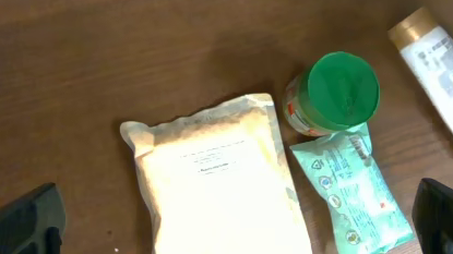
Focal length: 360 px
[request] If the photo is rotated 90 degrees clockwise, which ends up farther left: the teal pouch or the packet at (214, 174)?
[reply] the teal pouch
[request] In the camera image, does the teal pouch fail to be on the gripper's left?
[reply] yes
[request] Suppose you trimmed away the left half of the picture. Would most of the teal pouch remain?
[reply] yes
